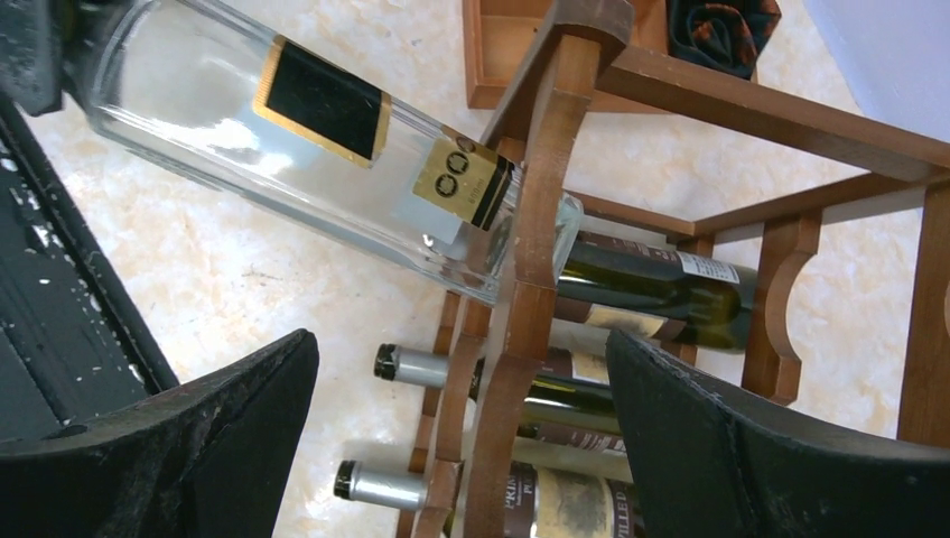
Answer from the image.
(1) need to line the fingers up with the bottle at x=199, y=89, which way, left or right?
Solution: Left
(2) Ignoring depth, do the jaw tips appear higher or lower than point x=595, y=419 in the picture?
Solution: Higher
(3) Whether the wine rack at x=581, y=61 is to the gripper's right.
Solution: Yes
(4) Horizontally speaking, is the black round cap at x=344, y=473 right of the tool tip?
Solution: No
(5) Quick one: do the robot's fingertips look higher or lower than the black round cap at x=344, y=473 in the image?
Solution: Higher
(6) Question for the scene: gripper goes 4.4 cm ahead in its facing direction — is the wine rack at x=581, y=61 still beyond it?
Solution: Yes
